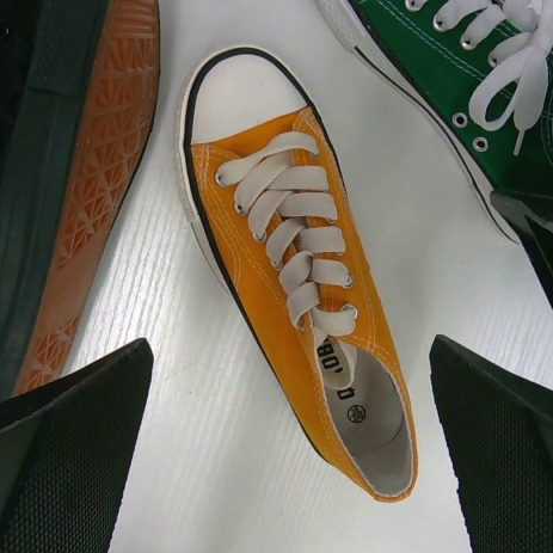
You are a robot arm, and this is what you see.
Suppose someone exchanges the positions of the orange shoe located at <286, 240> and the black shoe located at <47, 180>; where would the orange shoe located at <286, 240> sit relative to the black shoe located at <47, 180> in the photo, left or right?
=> left
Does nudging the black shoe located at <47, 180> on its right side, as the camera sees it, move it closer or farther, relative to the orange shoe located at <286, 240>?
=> farther
